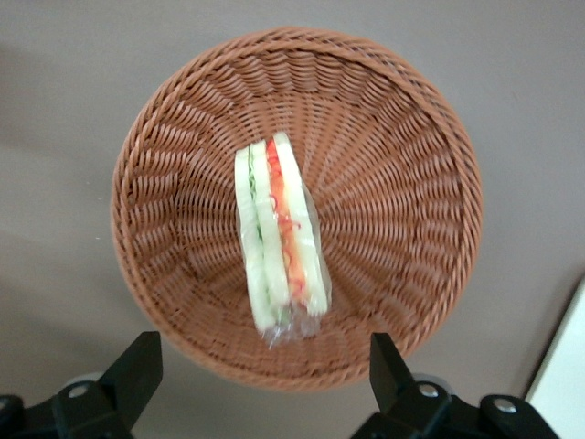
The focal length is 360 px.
Estimate how far from the lens the spot at pixel x=147, y=185 is. In centimetres, please. Round it.
29 cm.

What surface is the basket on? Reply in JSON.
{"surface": "plain grey surface"}

Has the basket @ x=411, y=229 got more than 70 cm of space between it and the camera? Return a boolean.
False

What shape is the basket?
The basket is round.

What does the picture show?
A wrapped sandwich with white bread and red and green filling lies in a brown woven basket on a grey surface, with two black gripper fingers at the bottom edge.

Estimate how far the spot at pixel x=38, y=292 lies from the spot at pixel x=491, y=80 in the physical scene. In centimetres, please. Round it.
47 cm.

